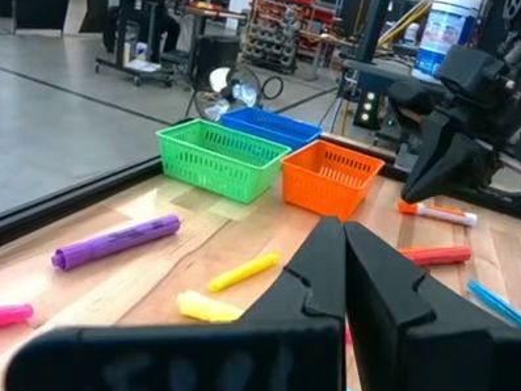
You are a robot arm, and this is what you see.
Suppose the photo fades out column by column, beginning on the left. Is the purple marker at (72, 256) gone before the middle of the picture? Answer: Yes.
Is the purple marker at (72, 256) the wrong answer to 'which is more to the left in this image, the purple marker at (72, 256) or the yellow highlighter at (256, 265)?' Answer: No.
